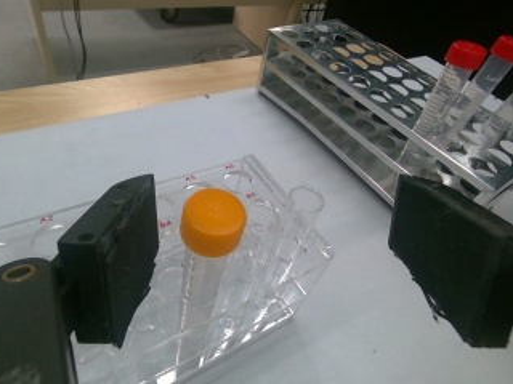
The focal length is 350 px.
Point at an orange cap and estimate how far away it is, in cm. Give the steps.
Position in the image: (214, 212)
Edges: (208, 256), (218, 188)
Size in pixels = sqrt((218 - 208)**2 + (256 - 188)**2) = 69 px
True size ~ 2.3 cm
Distance from the camera = focal length * true size / size in pixels = 350 * 2.3 / 69 = 11.7 cm
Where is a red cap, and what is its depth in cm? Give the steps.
Position in the image: (467, 53)
Edges: (449, 49), (482, 60)
Size in pixels = sqrt((482 - 449)**2 + (60 - 49)**2) = 35 px
True size ~ 2.1 cm
Distance from the camera = focal length * true size / size in pixels = 350 * 2.1 / 35 = 21.0 cm
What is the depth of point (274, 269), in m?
0.160
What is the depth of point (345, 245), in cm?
26.6
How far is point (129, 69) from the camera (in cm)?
172.4
